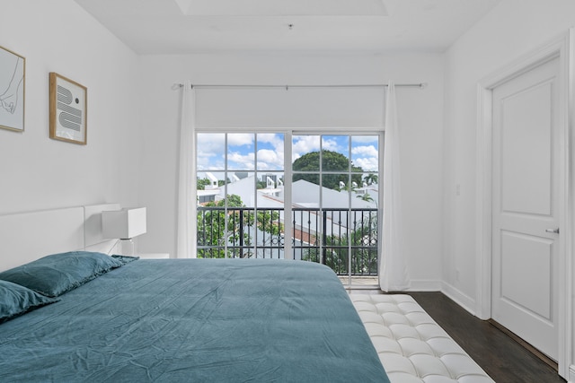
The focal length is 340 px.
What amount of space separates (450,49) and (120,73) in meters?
3.54

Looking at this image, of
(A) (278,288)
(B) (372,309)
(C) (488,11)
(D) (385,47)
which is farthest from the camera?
(D) (385,47)

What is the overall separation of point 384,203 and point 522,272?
4.84 ft

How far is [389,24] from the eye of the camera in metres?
3.21

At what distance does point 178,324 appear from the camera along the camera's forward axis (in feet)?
4.26

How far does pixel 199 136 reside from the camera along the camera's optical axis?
13.3ft

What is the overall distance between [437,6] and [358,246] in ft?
8.35

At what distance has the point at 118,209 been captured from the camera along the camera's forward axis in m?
3.34

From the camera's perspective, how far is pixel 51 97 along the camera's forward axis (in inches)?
98.6

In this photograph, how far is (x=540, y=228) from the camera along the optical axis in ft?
8.10

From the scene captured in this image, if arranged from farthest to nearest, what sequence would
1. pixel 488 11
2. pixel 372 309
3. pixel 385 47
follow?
pixel 385 47 → pixel 488 11 → pixel 372 309

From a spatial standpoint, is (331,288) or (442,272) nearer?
(331,288)

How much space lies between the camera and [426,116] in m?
3.93

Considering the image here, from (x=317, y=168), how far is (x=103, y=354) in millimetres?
3211

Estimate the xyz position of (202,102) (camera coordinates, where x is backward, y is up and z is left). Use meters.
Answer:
(-3.94, 1.02, 0.97)

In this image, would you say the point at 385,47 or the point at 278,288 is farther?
the point at 385,47

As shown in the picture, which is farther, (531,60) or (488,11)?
(488,11)

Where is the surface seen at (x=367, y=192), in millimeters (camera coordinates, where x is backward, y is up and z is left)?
(-4051, -11, -949)

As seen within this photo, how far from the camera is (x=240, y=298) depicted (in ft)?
5.30

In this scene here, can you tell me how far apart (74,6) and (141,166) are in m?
1.68

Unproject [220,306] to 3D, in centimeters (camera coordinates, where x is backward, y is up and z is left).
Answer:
(-149, -50, 29)

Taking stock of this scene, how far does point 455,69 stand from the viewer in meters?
3.65

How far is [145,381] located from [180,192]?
3066mm
